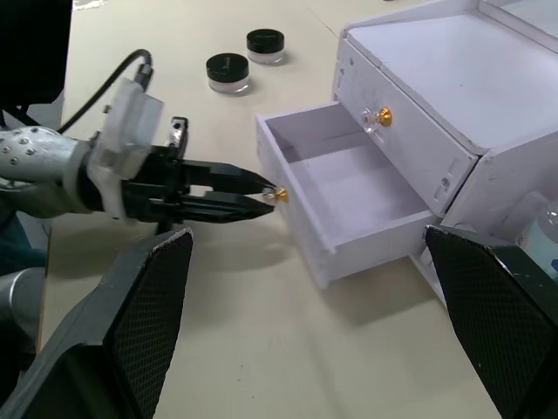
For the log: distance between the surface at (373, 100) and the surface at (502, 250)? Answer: 19.8 centimeters
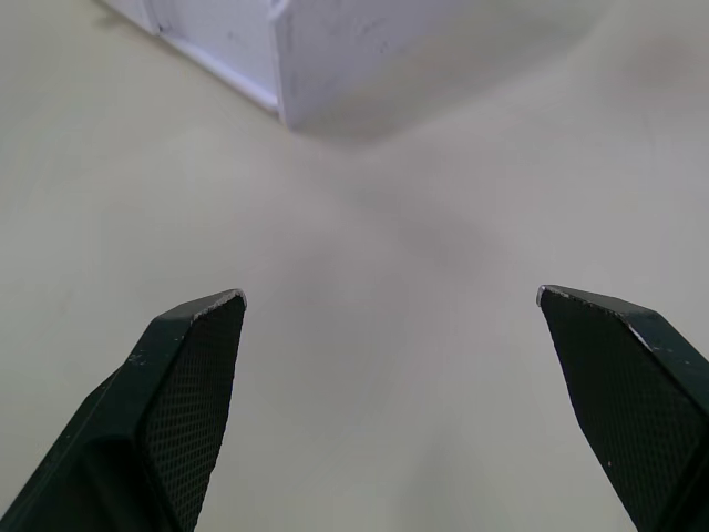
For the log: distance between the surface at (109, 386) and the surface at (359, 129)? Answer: 21.5 centimeters
